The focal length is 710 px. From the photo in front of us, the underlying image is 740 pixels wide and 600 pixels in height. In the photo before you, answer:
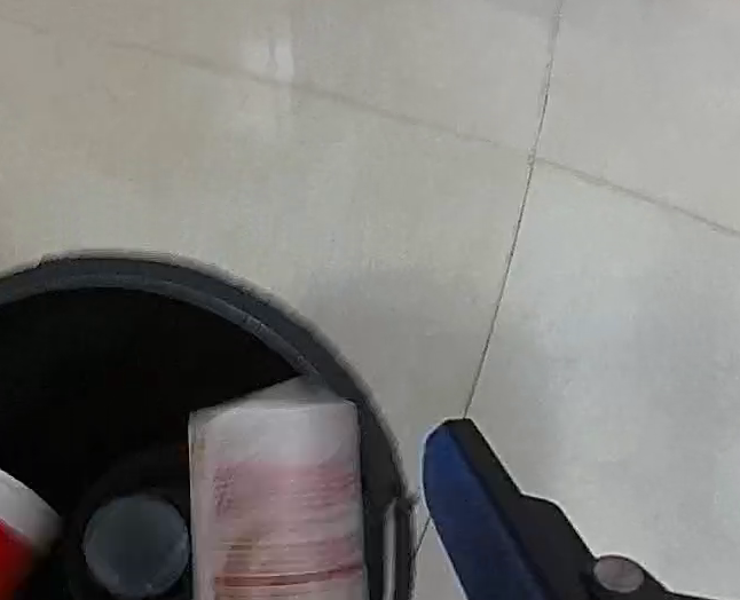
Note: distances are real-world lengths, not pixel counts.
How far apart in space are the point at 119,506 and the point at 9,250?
0.817ft

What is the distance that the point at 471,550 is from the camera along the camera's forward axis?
0.103m

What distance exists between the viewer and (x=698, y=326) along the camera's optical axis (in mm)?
550

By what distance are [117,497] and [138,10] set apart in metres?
0.470

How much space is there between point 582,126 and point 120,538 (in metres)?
0.507

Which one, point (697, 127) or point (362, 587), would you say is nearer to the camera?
point (362, 587)

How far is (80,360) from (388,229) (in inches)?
11.58

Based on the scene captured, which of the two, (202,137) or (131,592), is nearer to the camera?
(131,592)

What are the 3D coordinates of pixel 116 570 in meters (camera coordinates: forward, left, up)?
(0.399, 0.150, -0.174)

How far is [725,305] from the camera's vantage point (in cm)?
55.8

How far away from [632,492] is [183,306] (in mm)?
382

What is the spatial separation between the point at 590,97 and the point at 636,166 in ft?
0.260

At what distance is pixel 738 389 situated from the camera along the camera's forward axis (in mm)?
533

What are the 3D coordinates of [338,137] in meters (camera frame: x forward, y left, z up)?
(0.588, 0.025, 0.137)

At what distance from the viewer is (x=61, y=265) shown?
10.75 inches

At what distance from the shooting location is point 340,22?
2.089 ft

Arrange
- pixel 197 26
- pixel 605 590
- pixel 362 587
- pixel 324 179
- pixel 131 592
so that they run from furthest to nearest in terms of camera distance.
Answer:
pixel 197 26 → pixel 324 179 → pixel 131 592 → pixel 362 587 → pixel 605 590

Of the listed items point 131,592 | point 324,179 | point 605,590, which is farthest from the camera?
point 324,179

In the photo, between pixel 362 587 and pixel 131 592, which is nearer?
pixel 362 587

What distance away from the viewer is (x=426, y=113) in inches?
23.74

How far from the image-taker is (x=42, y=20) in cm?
62.1

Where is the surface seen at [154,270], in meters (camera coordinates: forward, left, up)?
(0.276, 0.087, 0.011)

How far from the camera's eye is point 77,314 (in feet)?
0.950
